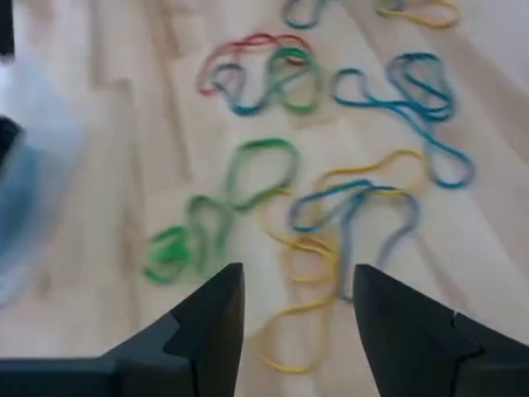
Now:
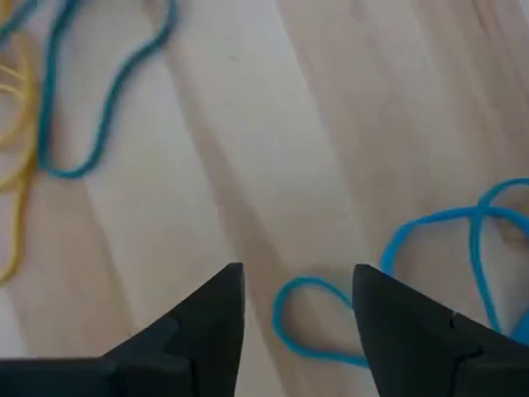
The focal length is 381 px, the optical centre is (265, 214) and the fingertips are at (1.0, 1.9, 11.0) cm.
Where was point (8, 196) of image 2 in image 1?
[315, 313]
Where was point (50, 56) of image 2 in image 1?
[345, 231]
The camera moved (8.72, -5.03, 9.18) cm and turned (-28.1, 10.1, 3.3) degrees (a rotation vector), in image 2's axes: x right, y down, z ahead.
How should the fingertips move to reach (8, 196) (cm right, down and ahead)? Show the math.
Same point in image 1: (315, 313)
Lens distortion: small
With the camera's turn undone = (315, 313) rotated by (28.1, -10.1, -3.3) degrees = (246, 121)
Parallax in x = 246 − 8 = 238 px
Pixels from centre = 246 − 265 = -19 px
Depth = (focal length × move right − pixels from centre × move ahead) ÷ parallax = (381 × 8.72 − (-19) × 9.18) ÷ 238 = (3322.32 − (-174.42)) ÷ 238 = 3496.74 ÷ 238 = 14.7 cm
Right of the camera = (x − centre x) × depth ÷ focal length = (8 − 265) × 14.7 ÷ 381 = -9.9 cm
Down from the camera = (y − centre y) × depth ÷ focal length = (196 − 214) × 14.7 ÷ 381 = -0.7 cm
Offset = (right, down, depth) − fingertips = (-9.9, -0.7, 14.7) − (1.0, 1.9, 11.0) = (-10.9, -2.6, 3.7) cm
Between the fingers? no
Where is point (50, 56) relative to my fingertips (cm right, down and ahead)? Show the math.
Same point in image 1: (345, 231)
Lens distortion: small
With the camera's turn undone = (345, 231) rotated by (28.1, -10.1, -3.3) degrees = (275, 30)
Parallax in x = 275 − 50 = 225 px
Pixels from centre = 275 − 265 = 10 px
Depth = (focal length × move right − pixels from centre × move ahead) ÷ parallax = (381 × 8.72 − 10 × 9.18) ÷ 225 = (3322.32 − 91.8) ÷ 225 = 3230.52 ÷ 225 = 14.4 cm
Right of the camera = (x − centre x) × depth ÷ focal length = (50 − 265) × 14.4 ÷ 381 = -8.1 cm
Down from the camera = (y − centre y) × depth ÷ focal length = (56 − 214) × 14.4 ÷ 381 = -6.0 cm
Offset = (right, down, depth) − fingertips = (-8.1, -6.0, 14.4) − (1.0, 1.9, 11.0) = (-9.1, -7.9, 3.4) cm
Between the fingers? no
